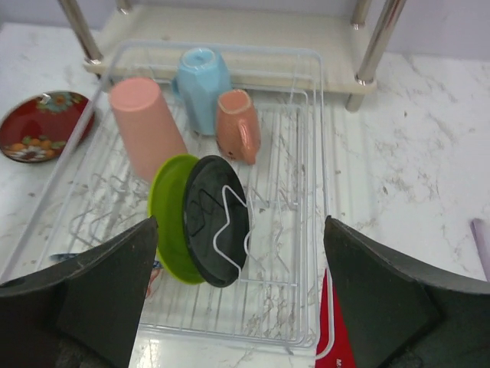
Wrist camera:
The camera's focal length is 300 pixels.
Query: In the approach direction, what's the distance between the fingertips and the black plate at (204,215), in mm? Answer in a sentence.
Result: In the pointing direction, the distance still to close between the jaws and the black plate at (204,215) is 101 millimeters.
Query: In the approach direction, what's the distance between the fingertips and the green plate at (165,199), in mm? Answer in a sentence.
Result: In the pointing direction, the distance still to close between the jaws and the green plate at (165,199) is 110 millimeters.
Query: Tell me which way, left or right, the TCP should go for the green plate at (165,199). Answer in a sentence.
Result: Aligning the TCP with the green plate at (165,199) requires a shift to the left.
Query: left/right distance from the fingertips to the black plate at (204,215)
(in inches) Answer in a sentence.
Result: Relative to the jaws, the side-to-side position of the black plate at (204,215) is 1.5 inches left.
